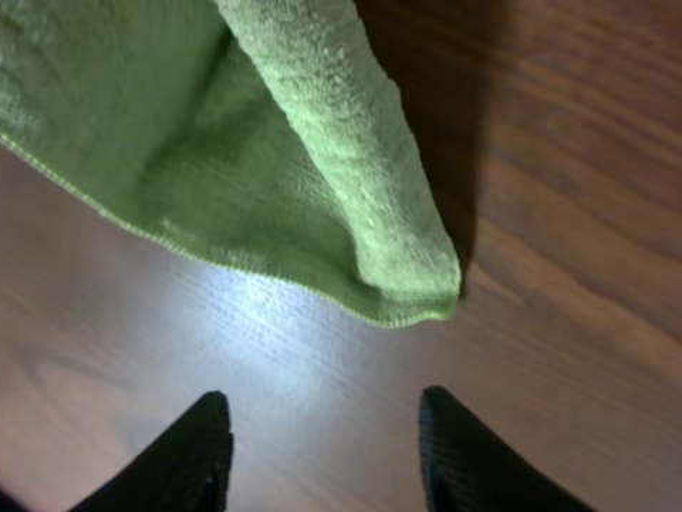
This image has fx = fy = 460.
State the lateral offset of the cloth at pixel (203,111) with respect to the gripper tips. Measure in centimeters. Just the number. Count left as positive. 4.9
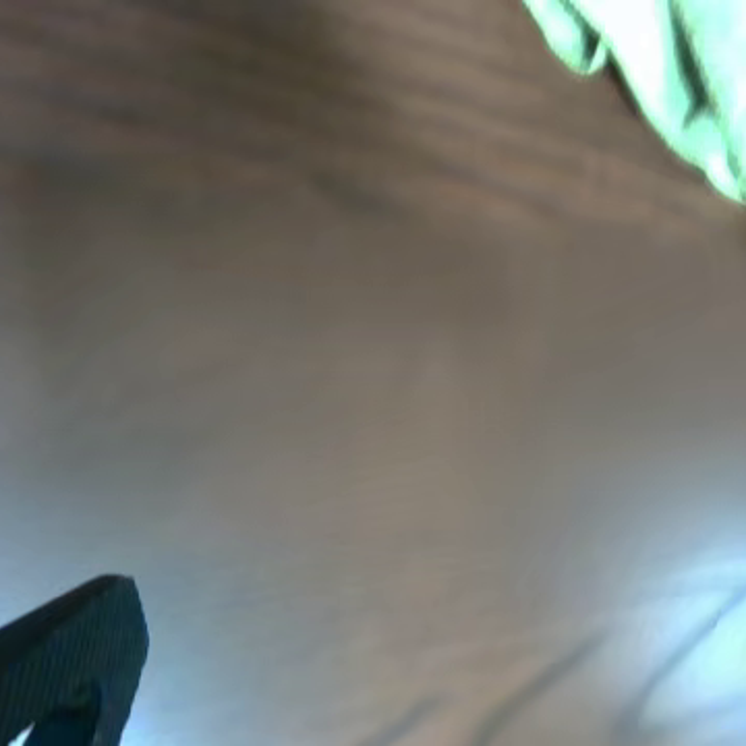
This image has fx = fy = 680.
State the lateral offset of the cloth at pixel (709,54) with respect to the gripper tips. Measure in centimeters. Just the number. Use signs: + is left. -11.1
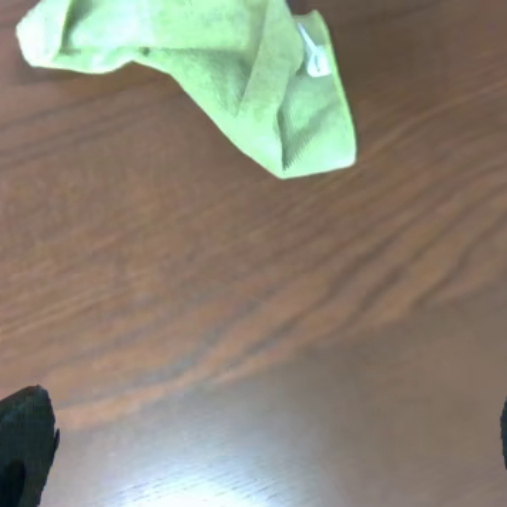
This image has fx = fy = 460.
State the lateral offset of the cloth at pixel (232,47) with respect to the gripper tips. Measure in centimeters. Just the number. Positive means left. 2.5
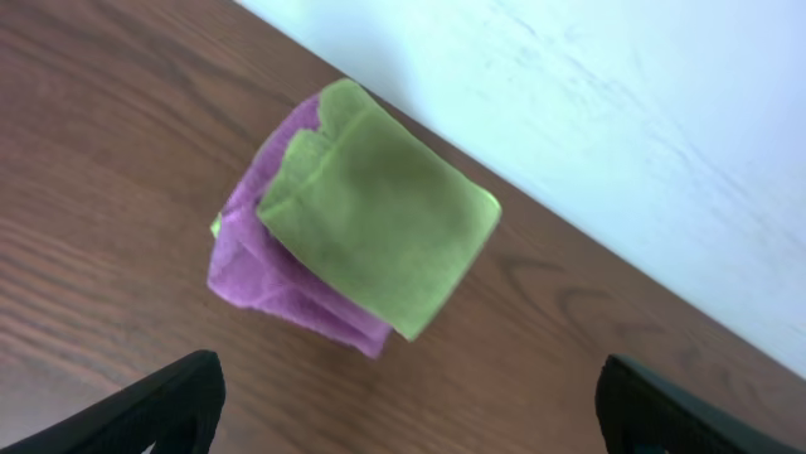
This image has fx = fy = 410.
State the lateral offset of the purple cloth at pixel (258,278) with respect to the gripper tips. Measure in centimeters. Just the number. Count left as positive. 10.7
